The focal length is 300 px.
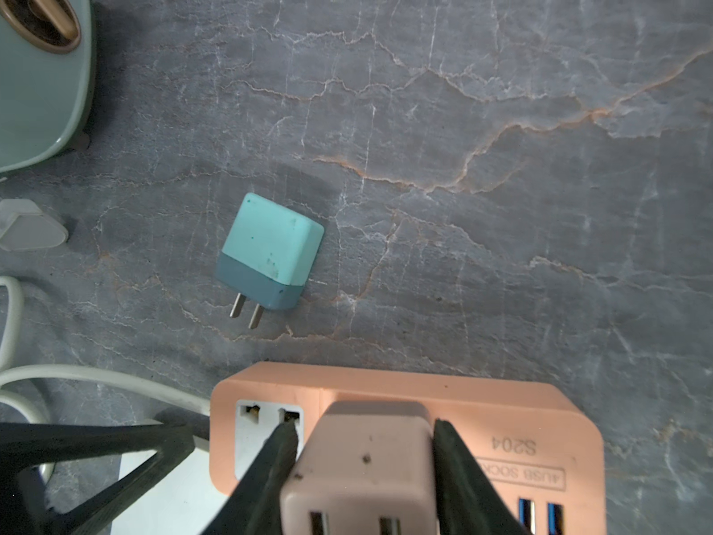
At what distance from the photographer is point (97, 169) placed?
0.22 metres

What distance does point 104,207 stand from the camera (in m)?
0.22

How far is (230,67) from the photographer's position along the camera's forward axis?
19.1 centimetres

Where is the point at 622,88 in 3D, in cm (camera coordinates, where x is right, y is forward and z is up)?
(11.8, 12.9, 7.4)

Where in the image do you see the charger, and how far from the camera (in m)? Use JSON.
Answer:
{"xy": [361, 468], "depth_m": 0.078}

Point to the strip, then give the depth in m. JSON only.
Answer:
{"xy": [500, 407], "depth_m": 0.109}

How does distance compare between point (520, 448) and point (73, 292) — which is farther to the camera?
point (73, 292)

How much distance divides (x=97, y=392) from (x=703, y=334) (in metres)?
0.33

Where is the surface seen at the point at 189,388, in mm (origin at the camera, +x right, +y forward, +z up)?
(-103, 187, -70)

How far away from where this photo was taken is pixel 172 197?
0.653 ft

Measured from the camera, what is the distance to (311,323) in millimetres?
166

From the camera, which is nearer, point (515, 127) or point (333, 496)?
point (333, 496)

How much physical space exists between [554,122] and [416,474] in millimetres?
149

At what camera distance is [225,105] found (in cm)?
19.1

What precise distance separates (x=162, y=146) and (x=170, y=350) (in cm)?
12.6

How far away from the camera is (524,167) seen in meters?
0.14

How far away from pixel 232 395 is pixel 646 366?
18.0cm

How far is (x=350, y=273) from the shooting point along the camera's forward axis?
16.1 cm
